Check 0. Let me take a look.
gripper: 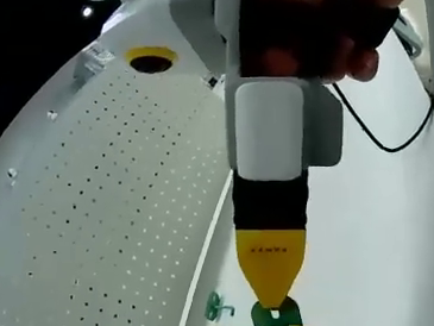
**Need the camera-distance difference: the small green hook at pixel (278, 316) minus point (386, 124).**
About -17.6cm

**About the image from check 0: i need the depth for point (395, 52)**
About 35.2cm

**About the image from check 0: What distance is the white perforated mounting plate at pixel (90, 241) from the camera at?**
About 35.5cm

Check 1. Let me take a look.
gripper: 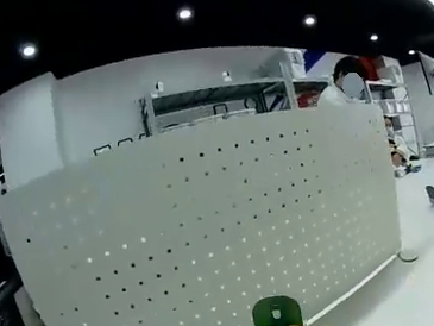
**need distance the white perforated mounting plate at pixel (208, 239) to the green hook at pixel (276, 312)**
About 22.7cm

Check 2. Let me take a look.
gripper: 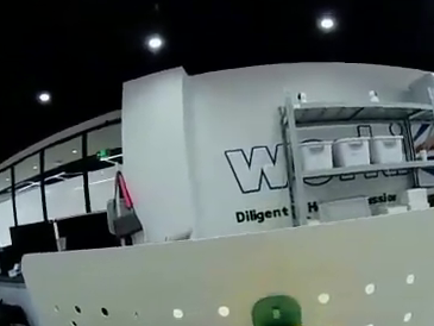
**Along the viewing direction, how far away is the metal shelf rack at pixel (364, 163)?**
About 182.4cm

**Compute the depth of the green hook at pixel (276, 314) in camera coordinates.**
About 10.2cm

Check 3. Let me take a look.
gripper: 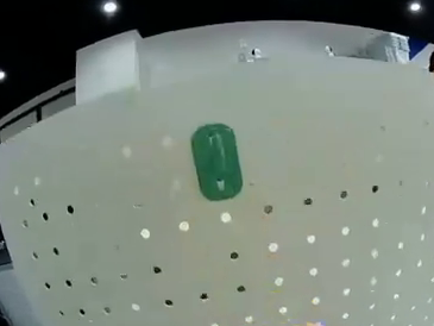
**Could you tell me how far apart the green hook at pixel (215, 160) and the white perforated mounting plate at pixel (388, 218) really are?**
About 13.1cm

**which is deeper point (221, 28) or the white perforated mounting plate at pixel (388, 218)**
Point (221, 28)

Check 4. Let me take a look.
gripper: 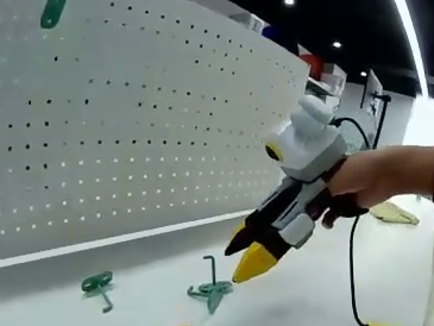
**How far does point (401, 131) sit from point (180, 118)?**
About 563.1cm

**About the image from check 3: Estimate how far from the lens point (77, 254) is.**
About 15.2cm

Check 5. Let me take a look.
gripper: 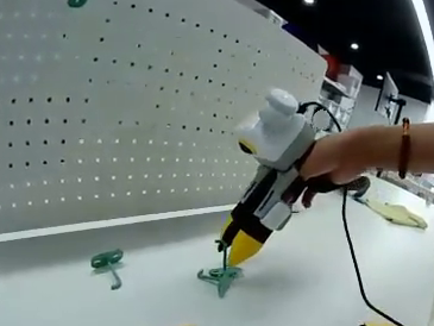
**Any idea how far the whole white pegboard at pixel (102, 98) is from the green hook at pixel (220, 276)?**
About 26.8cm

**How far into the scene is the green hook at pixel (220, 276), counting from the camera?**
About 27.4cm

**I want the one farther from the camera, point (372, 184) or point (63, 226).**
Point (372, 184)

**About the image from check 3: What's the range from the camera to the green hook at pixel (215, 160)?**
About 14.8cm

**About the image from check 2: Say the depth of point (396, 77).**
About 237.4cm

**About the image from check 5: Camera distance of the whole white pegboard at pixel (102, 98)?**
About 29.8cm

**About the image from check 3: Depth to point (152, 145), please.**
About 14.8cm

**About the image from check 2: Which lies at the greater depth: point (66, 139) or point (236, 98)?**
Point (66, 139)

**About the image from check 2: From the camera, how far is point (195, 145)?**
About 264.8cm

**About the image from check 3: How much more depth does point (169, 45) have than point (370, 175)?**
About 238.6cm

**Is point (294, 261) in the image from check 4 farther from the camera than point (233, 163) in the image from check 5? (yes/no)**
No

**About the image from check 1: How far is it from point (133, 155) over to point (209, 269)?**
About 17.9cm

